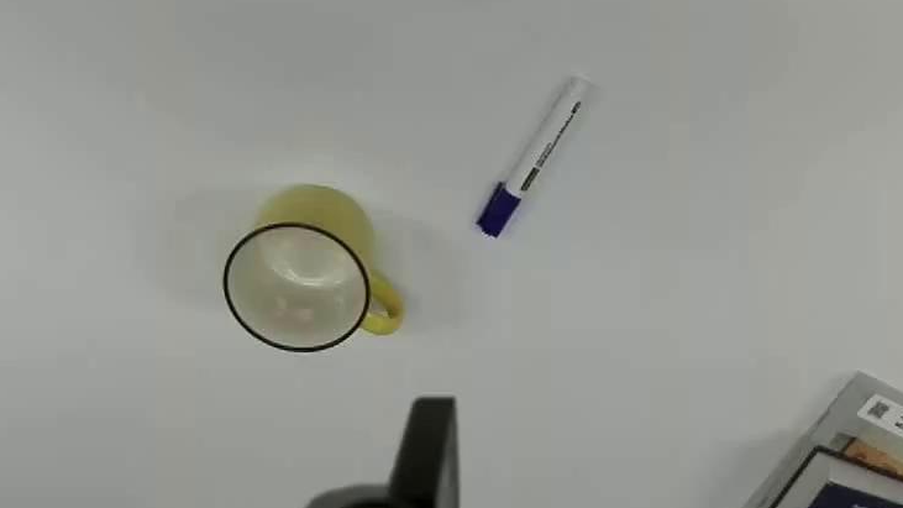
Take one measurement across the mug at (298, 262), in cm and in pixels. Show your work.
Real span ≈ 11.1 cm
Edge pixels: (272, 196), (331, 346)
Apparent span = √((331 - 272)² + (346 - 196)²) = 161 px
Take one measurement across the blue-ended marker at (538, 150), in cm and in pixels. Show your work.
Real span ≈ 13.2 cm
Edge pixels: (483, 232), (586, 80)
Apparent span = √((586 - 483)² + (232 - 80)²) = 184 px
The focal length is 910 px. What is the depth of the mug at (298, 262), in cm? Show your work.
Distance = focal length × real span / apparent span = 910 × 11.1 / 161 = 62.7 cm
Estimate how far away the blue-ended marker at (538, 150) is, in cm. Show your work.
Distance = focal length × real span / apparent span = 910 × 13.2 / 184 = 65.3 cm
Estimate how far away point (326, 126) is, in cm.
63.6
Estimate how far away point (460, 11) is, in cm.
60.4
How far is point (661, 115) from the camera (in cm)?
65.0
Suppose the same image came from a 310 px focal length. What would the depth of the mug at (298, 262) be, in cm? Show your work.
Distance = focal length × real span / apparent span = 310 × 11.1 / 161 = 21.4 cm
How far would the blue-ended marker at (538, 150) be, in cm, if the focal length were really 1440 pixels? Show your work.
Distance = focal length × real span / apparent span = 1440 × 13.2 / 184 = 103.3 cm
